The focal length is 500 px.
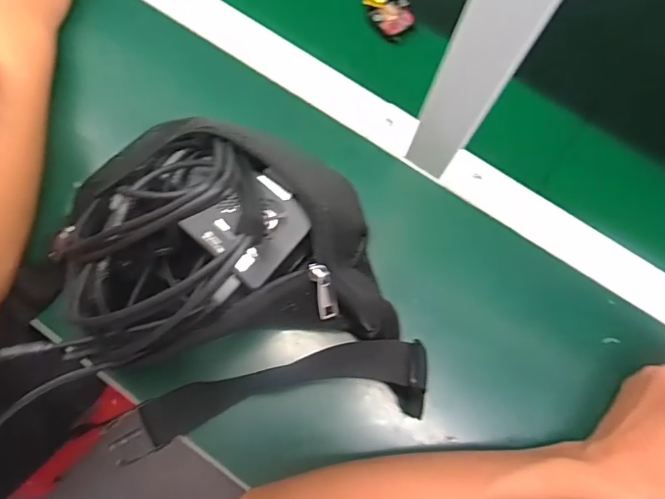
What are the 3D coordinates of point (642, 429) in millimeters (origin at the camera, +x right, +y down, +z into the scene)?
(212, 124, 356)

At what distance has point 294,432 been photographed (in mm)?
424

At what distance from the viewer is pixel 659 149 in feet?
3.133

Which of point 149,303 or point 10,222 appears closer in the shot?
point 149,303

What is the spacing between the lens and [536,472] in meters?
0.356

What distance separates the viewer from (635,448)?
0.351 meters

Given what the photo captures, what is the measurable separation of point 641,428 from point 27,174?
1.645 feet

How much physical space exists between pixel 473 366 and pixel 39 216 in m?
0.414

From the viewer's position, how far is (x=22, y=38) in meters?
0.413

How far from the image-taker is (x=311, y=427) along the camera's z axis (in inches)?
16.77

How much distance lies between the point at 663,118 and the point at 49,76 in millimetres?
987

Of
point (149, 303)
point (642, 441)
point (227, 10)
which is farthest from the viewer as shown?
point (227, 10)

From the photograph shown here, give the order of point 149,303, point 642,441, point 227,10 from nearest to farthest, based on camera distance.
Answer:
1. point 149,303
2. point 642,441
3. point 227,10

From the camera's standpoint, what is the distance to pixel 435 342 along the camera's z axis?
50.0 cm

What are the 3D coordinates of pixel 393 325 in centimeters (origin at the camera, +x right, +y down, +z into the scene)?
(4.5, 5.6, 37.2)

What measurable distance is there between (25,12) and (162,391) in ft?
1.112

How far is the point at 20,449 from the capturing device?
1.823 feet

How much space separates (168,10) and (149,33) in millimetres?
30

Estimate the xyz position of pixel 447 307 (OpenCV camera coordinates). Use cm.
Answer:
(11.0, 5.5, 48.8)

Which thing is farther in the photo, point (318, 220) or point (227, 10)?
point (227, 10)

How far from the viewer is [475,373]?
0.488 m
